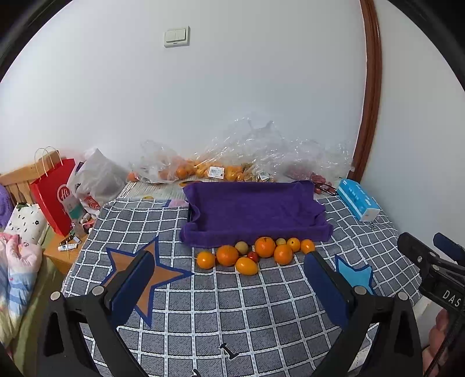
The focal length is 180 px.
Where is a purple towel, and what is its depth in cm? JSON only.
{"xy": [230, 212], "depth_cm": 45.5}
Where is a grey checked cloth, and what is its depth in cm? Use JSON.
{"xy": [268, 316], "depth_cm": 24.1}
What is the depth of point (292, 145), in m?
0.502
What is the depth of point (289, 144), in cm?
51.8
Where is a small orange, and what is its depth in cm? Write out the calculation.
Pixel: (265, 245)
Endpoints: (254, 247), (275, 247)
Apparent size = 275 − 254 = 21 px
True size ≈ 4.2 cm
Depth = focal length × true size / apparent size = 180 × 4.2 / 21 = 36.0 cm
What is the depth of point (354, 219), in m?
0.437
